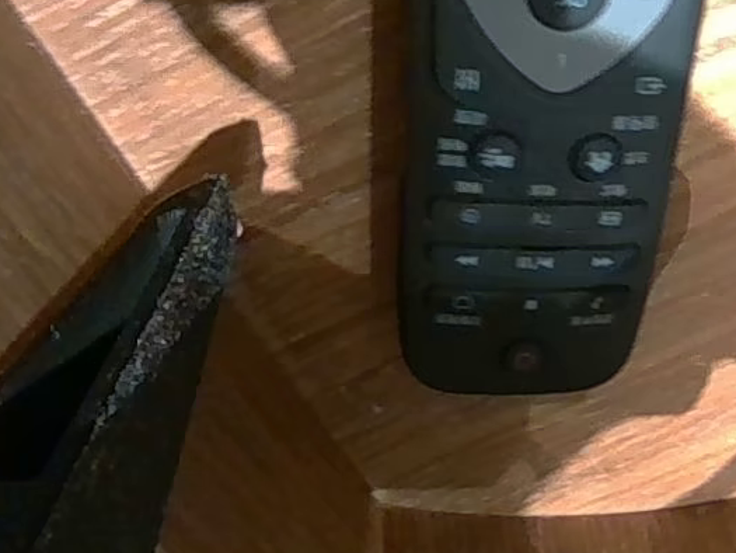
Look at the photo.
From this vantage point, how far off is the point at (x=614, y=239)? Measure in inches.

6.2 inches

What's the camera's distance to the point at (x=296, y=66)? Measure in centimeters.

16.5 centimeters

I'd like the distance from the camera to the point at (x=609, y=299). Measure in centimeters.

16.3 centimeters

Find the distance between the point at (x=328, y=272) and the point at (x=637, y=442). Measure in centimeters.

8.1 centimeters

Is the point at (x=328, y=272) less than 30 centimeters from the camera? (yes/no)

Yes

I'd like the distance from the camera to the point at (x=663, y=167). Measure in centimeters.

15.2 centimeters

